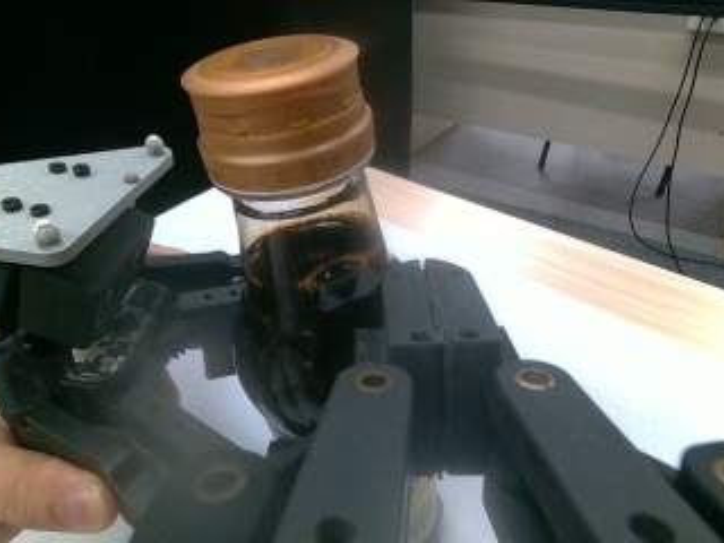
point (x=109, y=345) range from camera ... 162 mm
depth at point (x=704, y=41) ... 1061 mm
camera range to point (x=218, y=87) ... 98 mm
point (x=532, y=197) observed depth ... 1649 mm
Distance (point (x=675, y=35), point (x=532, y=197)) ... 642 mm
